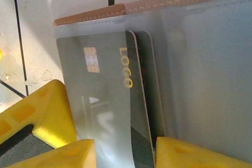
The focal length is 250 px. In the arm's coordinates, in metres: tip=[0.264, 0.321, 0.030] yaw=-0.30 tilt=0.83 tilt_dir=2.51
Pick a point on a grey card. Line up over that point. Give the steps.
Grey card: pixel (108, 101)
Going straight down, the gripper lands at: (136, 144)
Gap right in the image ~ -0.015 m
Gap up in the image ~ 0.014 m
Image right, in the arm's axes = (cos(yaw), sin(yaw)) = (cos(-0.30), sin(-0.30)) = (0.955, -0.296)
Image up, in the arm's axes = (-sin(yaw), cos(yaw)) = (0.296, 0.955)
Move = gap right * image right + gap up * image up = -0.015 * (0.955, -0.296) + 0.014 * (0.296, 0.955) = (-0.010, 0.018) m
Goal = tip + move = (0.264, 0.321) + (-0.010, 0.018) = (0.254, 0.339) m
Length of the move = sqrt((-0.010)**2 + 0.018**2) = 0.021 m
Lined up to begin with (within 0.02 m)? 0.021 >= 0.02, so no
